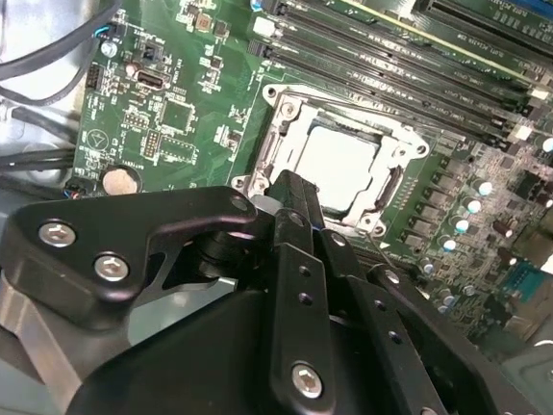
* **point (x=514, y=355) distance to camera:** 9.4 in
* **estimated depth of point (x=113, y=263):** 2.8 in
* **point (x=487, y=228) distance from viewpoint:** 9.9 in
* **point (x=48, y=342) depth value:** 2.5 in
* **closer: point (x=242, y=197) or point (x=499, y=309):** Point (x=242, y=197)
